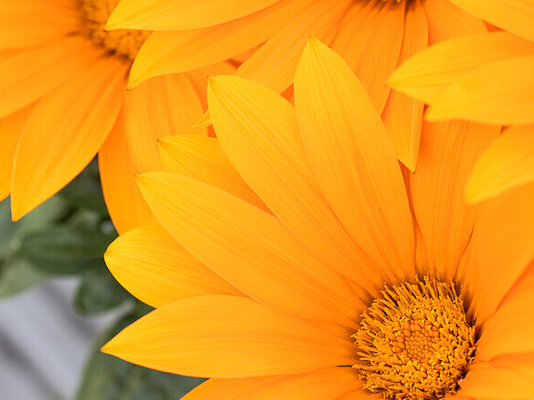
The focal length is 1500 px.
As far as I can tell, the yellow flower disc located at (415, 341) is 9 in from the camera.
